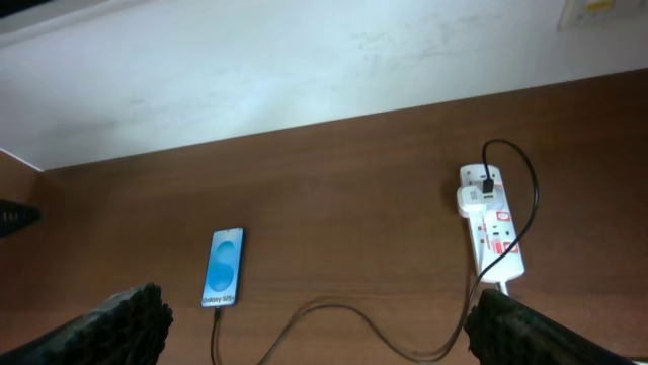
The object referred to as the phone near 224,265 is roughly 0.156 meters long.
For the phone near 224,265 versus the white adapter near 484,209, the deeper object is the phone.
